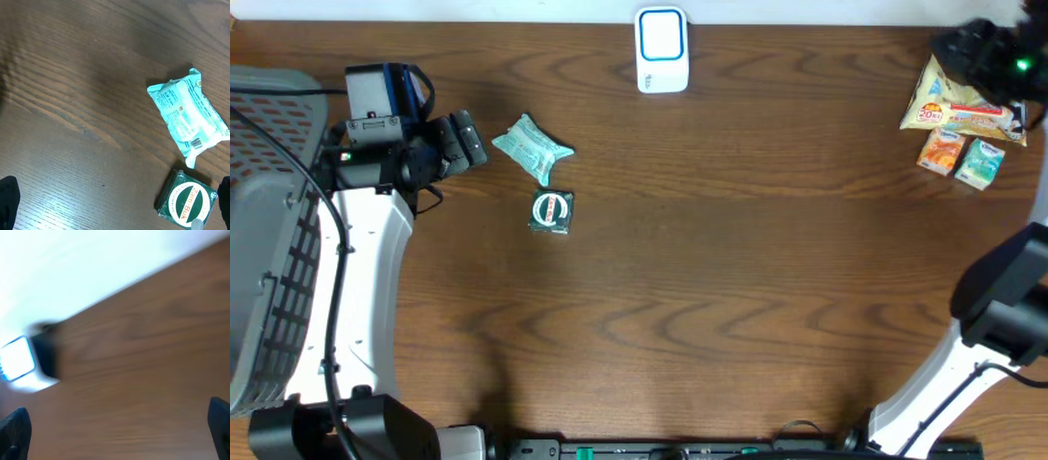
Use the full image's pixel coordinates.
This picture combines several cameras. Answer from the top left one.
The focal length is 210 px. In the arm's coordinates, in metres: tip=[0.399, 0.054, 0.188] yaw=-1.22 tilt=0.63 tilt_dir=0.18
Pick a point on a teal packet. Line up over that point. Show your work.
Teal packet: pixel (191, 115)
Going straight down, the gripper lands at: (99, 162)
Offset right in the image ≈ 0.119 m
Offset up in the image ≈ 0.064 m
Image right, in the arm's axes = (cos(yaw), sin(yaw)) = (cos(-1.22), sin(-1.22)) = (0.344, -0.939)
Image up, in the arm's axes = (-sin(yaw), cos(yaw)) = (0.939, 0.344)
Move = offset right · image right + offset up · image up = 0.119 · (0.344, -0.939) + 0.064 · (0.939, 0.344) = (0.101, -0.090) m
New position = tip + move = (0.399, 0.054) + (0.101, -0.090) = (0.500, -0.036) m
Distance to move = √(0.101² + (-0.090)²) = 0.135 m
Already lined up (within 0.02 m)? 0.135 ≥ 0.02, so no
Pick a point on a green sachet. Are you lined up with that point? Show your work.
Green sachet: pixel (186, 204)
Going straight down, the gripper lands at: (99, 162)
Offset right in the image ≈ 0.112 m
Offset up in the image ≈ -0.051 m
Image right, in the arm's axes = (cos(yaw), sin(yaw)) = (cos(-1.22), sin(-1.22)) = (0.344, -0.939)
Image up, in the arm's axes = (-sin(yaw), cos(yaw)) = (0.939, 0.344)
Move = offset right · image right + offset up · image up = 0.112 · (0.344, -0.939) + (-0.051) · (0.939, 0.344) = (-0.009, -0.123) m
New position = tip + move = (0.399, 0.054) + (-0.009, -0.123) = (0.390, -0.069) m
Distance to move = √((-0.009)² + (-0.123)²) = 0.123 m
Lined up (within 0.02 m)? 0.123 ≥ 0.02, so no
